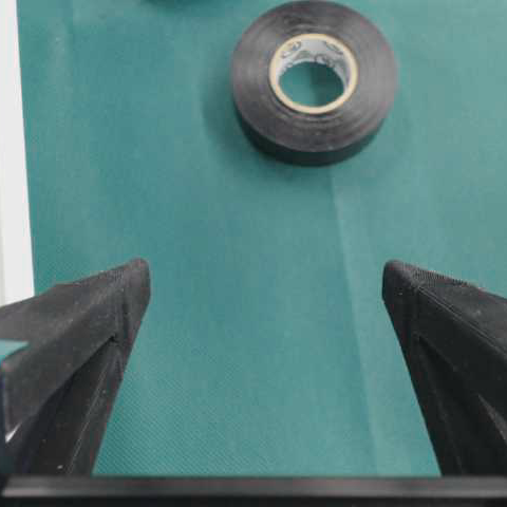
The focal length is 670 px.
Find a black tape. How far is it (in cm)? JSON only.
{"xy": [302, 137], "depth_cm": 27.8}
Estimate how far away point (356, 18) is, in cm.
29.0
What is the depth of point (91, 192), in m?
0.29
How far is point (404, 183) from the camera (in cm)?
29.0
